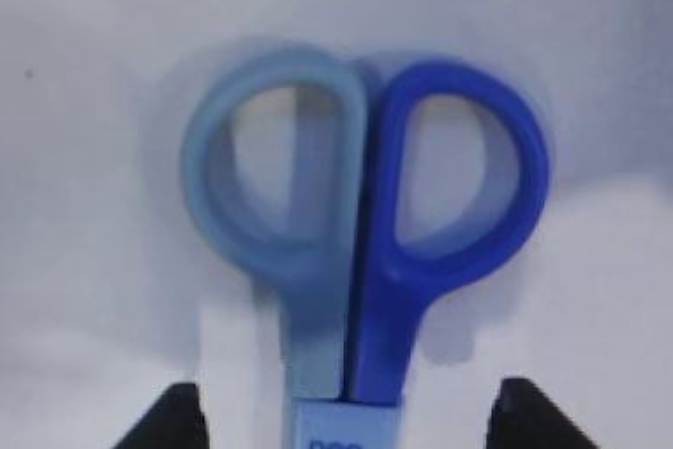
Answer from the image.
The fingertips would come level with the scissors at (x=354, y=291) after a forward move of 0.02 m.
